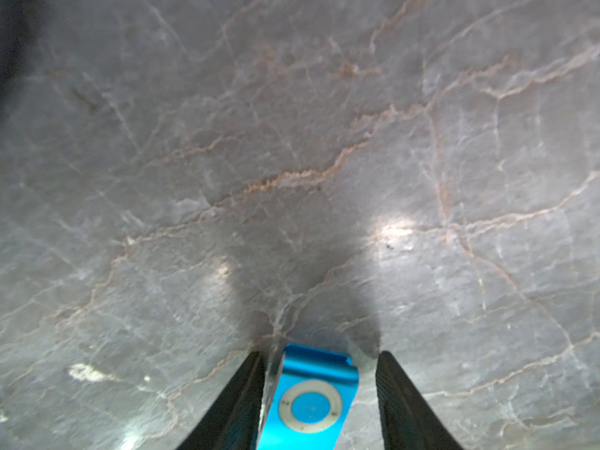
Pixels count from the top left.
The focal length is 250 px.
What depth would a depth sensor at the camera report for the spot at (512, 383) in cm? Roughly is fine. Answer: 10
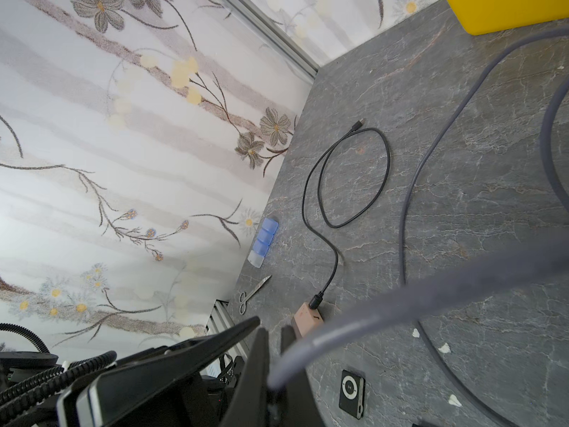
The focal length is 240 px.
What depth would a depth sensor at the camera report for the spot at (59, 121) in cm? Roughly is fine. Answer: 48
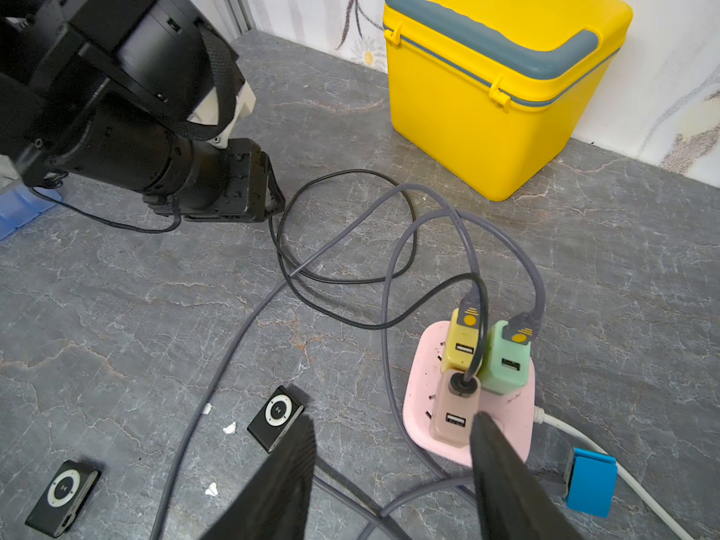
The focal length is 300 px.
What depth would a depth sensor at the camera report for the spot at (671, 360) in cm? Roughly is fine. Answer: 25
